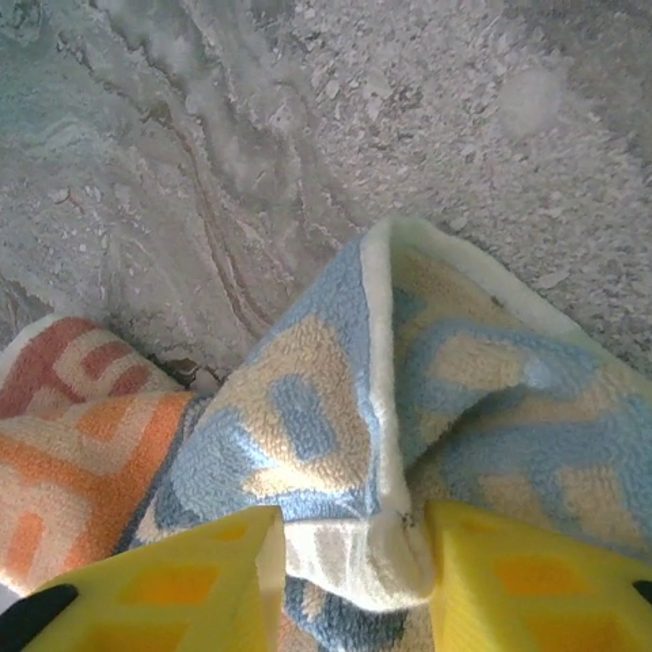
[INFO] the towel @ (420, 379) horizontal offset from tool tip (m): 0.012 to the right
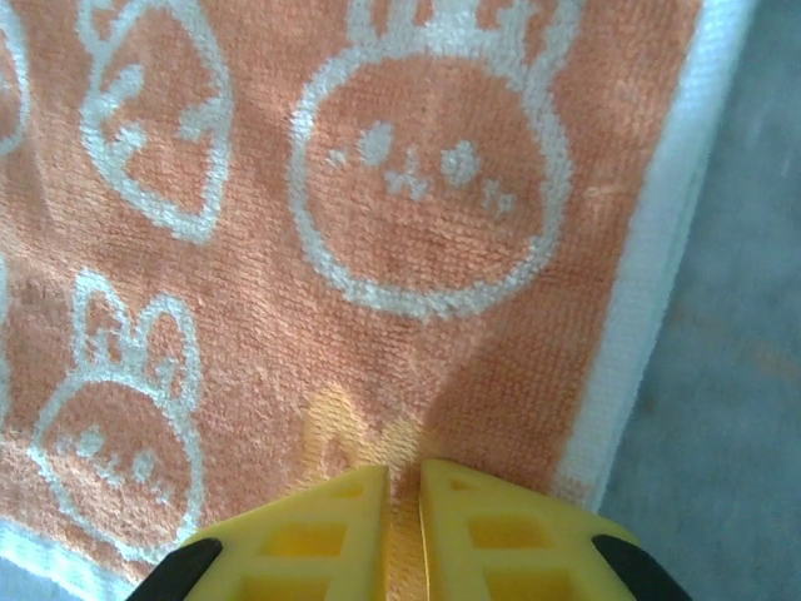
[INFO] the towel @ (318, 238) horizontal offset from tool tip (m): 0.017 to the left
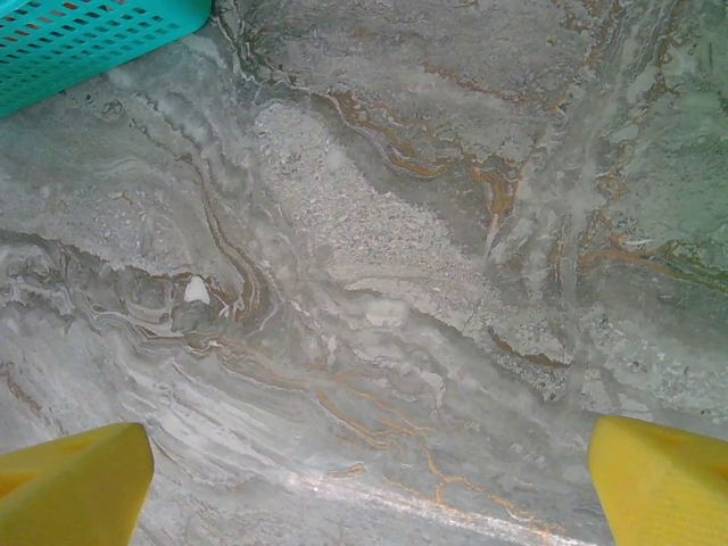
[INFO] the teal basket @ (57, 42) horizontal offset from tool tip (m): 0.188 to the left
